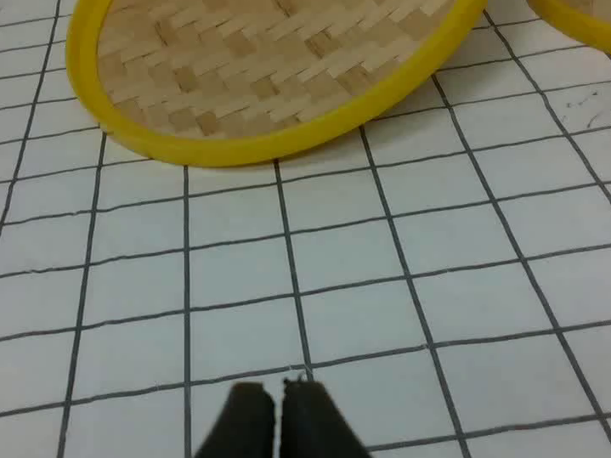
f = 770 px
**checking depth order, the lid @ (x=282, y=42) or the point at (x=135, y=330) nearer the camera?**
The point at (x=135, y=330)

**distance camera the point at (x=431, y=388)
[inches]**
11.1 inches

**Need the farther of the point at (x=104, y=226) and the point at (x=381, y=395) from the camera.**
The point at (x=104, y=226)

**Please tell me the depth of the point at (x=337, y=130) as seen from the camera. [inches]**
15.0 inches

